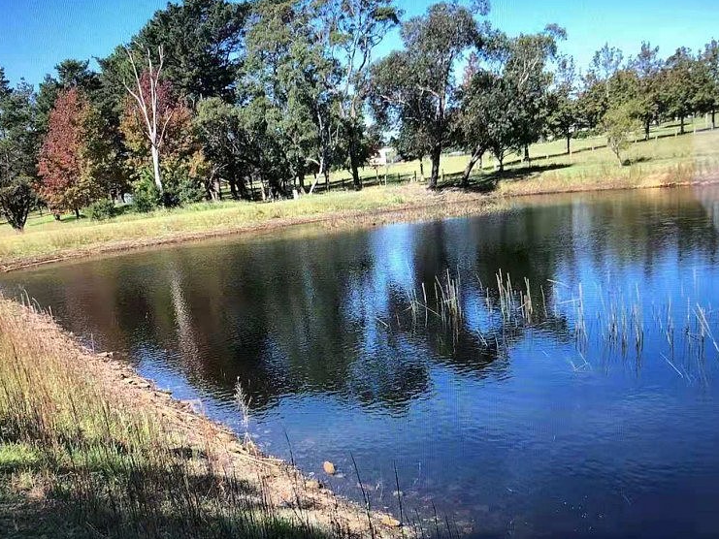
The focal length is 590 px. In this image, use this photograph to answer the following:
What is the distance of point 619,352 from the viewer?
14.4 m

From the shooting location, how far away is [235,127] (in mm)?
63965

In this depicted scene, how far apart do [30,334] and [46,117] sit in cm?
6305

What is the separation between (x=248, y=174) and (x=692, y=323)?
61.5m

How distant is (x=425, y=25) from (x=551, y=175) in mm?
19329

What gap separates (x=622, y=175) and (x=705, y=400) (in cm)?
4757

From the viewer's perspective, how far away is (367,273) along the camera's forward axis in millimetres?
27217

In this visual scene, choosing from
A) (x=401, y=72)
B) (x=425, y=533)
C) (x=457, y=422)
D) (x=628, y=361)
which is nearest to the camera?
(x=425, y=533)

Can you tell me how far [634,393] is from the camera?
12.2m

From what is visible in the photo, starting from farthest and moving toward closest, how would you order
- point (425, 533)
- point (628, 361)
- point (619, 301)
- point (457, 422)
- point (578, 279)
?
1. point (578, 279)
2. point (619, 301)
3. point (628, 361)
4. point (457, 422)
5. point (425, 533)

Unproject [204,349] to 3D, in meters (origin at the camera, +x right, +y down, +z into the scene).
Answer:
(-4.89, 2.52, 18.54)

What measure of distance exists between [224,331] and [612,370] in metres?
12.6

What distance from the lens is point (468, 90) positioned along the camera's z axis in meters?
59.0

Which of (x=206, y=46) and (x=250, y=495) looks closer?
(x=250, y=495)

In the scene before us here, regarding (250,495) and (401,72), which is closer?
(250,495)

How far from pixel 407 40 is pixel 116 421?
53.0 m

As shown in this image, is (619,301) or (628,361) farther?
(619,301)

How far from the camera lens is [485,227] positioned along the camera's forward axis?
3844 cm

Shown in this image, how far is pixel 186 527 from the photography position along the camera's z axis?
683 centimetres

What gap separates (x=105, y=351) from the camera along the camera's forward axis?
19.1 metres

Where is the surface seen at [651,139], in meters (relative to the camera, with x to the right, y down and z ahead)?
(38.75, -17.32, 77.63)

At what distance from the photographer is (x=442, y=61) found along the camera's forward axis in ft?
185

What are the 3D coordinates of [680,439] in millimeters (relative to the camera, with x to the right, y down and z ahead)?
(5613, 2975, 10226)
